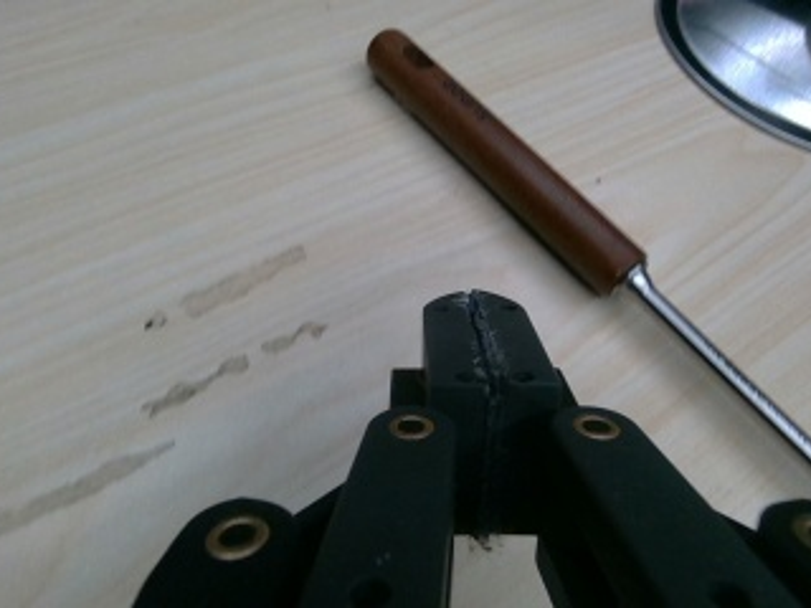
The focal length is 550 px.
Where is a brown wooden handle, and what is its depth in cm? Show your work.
Location: (548, 206)
Edge pixels: (482, 178), (518, 139)
Span in the image = √((518 − 482)² + (178 − 139)²) = 53 px
True span ≈ 1.7 cm
Distance from the camera = focal length × true span / span in the image = 550 × 1.7 / 53 = 17.6 cm
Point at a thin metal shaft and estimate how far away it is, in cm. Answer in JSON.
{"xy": [639, 282], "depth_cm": 16.3}
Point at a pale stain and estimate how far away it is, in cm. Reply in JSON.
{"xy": [120, 467], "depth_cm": 13.7}
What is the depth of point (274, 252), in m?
0.17
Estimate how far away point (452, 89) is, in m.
0.19
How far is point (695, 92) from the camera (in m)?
0.22
